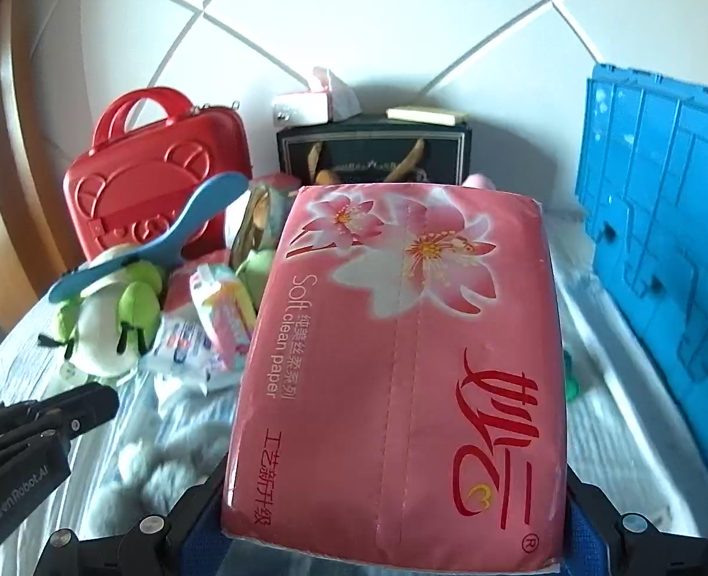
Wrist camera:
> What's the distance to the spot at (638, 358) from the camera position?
0.307 meters
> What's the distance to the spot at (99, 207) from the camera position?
0.435 meters
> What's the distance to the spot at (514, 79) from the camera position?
0.520 meters
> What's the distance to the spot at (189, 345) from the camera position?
0.319 meters
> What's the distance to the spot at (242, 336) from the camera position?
0.318 meters
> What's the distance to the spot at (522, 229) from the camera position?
0.104 meters
